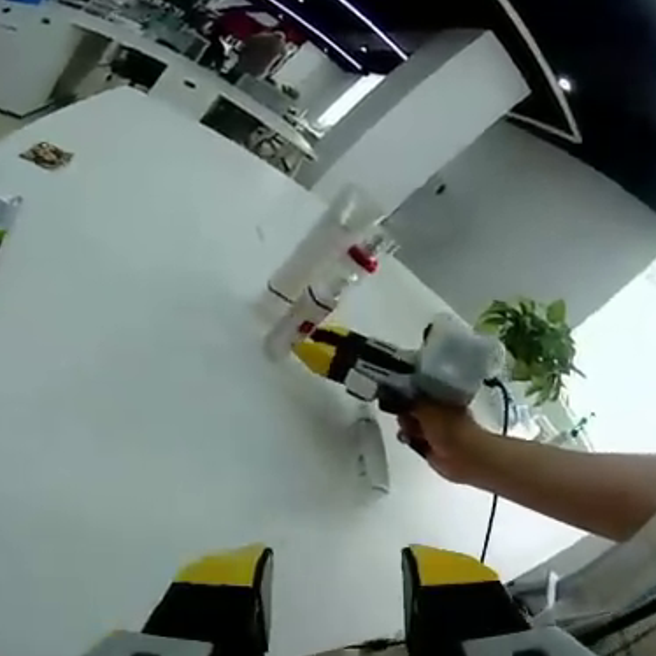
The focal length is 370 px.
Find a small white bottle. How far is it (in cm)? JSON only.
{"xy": [318, 302], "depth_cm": 35.8}
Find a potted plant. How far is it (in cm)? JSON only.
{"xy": [535, 334], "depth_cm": 101.1}
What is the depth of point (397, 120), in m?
2.181
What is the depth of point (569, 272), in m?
2.238
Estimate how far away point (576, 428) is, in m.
1.116
